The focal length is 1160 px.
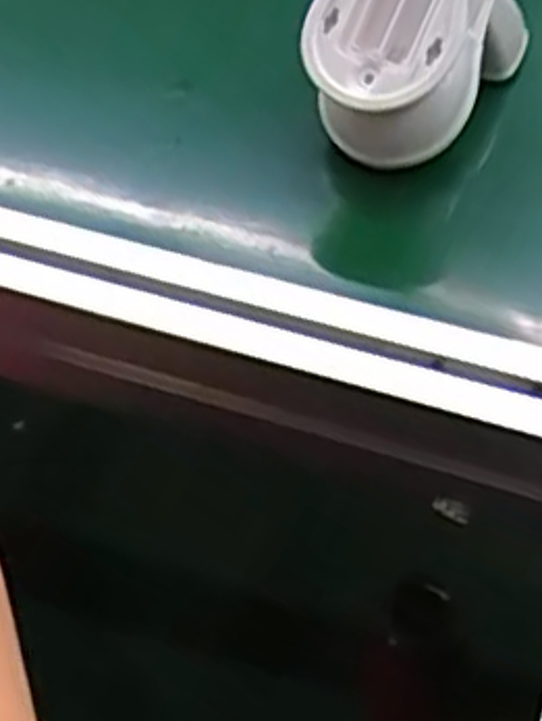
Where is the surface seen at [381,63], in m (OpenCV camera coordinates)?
(0.043, -0.114, 0.448)

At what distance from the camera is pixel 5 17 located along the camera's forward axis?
41.68 inches

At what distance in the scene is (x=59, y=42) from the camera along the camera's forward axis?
1.05 meters

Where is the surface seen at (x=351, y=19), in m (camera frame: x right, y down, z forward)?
(0.032, -0.132, 0.452)

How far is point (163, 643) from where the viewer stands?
3.025ft

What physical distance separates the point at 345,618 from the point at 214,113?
44.2cm

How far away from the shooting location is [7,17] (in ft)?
3.47

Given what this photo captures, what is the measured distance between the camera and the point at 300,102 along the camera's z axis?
939 millimetres

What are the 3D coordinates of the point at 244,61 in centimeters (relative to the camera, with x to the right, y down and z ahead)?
(-2.1, -24.4, 95.4)

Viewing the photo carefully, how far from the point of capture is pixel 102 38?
102.2 cm

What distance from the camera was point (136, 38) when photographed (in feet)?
3.29

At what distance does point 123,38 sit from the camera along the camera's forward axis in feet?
3.31

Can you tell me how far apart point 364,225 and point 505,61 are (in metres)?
0.49

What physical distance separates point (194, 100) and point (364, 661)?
489 mm

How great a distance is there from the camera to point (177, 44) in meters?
0.98
